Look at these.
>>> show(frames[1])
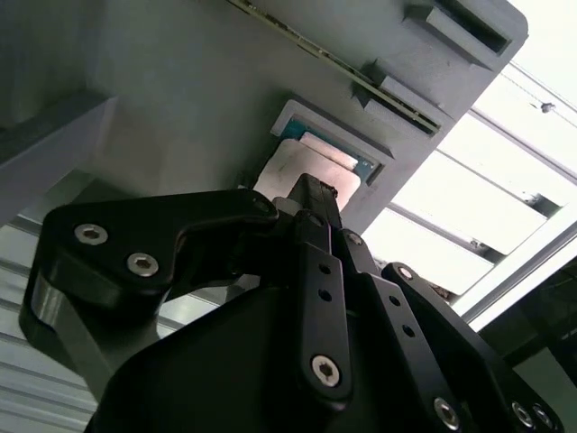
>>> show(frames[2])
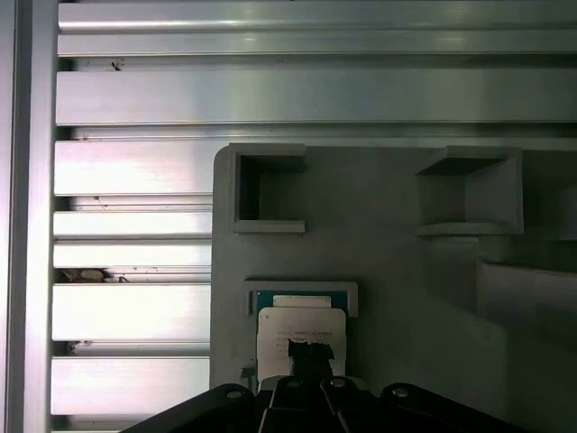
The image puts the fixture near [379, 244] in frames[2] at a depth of 19 cm.
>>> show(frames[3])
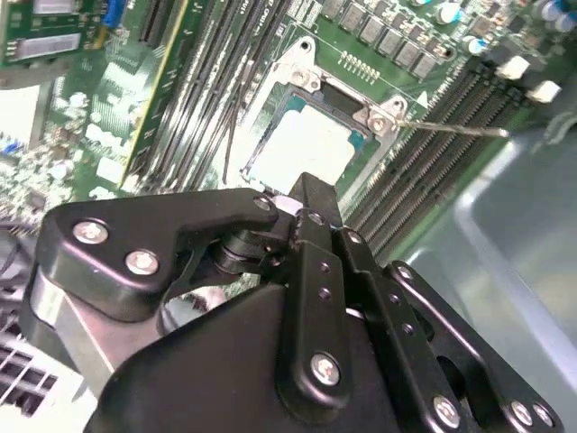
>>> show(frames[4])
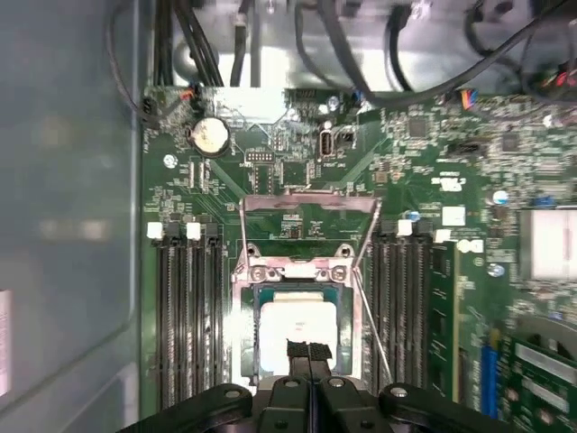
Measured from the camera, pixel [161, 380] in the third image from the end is 19 cm away.
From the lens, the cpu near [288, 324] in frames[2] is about 17 cm away.
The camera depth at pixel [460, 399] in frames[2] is 19 cm.
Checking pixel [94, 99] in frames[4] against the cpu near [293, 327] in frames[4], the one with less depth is pixel [94, 99] in frames[4].
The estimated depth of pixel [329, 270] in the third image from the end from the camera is 19 cm.
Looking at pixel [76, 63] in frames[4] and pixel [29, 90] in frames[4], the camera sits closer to pixel [29, 90] in frames[4].
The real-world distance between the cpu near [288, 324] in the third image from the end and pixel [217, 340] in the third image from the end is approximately 4 cm.
